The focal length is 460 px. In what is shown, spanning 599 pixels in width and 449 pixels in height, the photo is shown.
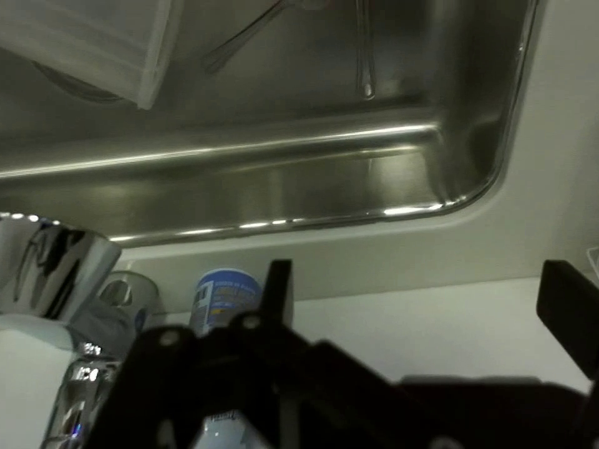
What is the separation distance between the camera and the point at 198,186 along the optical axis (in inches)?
18.88

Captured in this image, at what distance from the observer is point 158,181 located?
49.0cm

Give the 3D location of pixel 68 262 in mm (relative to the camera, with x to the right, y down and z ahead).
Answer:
(-94, 16, 194)

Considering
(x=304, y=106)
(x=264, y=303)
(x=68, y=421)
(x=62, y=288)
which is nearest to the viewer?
(x=264, y=303)

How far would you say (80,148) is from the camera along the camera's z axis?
1.663ft

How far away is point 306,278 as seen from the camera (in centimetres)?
46.1

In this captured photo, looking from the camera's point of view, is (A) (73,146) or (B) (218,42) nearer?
(B) (218,42)

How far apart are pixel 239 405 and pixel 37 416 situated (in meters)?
0.413

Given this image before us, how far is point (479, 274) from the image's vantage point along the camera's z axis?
0.460 meters

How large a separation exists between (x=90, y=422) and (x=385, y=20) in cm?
39.8

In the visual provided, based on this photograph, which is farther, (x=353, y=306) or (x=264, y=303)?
(x=353, y=306)

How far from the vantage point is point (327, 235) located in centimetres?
42.2

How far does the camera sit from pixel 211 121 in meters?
0.487

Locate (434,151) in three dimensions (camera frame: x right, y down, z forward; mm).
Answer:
(136, -73, 453)

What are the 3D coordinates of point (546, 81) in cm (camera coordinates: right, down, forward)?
(17.9, -10.4, 32.1)

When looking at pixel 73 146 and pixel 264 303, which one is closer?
pixel 264 303

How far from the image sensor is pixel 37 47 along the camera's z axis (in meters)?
0.371

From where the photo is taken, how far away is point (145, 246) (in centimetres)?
44.6

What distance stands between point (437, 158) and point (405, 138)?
0.039 metres

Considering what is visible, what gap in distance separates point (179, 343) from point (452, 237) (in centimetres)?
36.0

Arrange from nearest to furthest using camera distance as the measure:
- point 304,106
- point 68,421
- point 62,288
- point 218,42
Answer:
1. point 62,288
2. point 68,421
3. point 218,42
4. point 304,106

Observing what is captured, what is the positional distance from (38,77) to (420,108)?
374 millimetres

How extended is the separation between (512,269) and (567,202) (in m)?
0.091
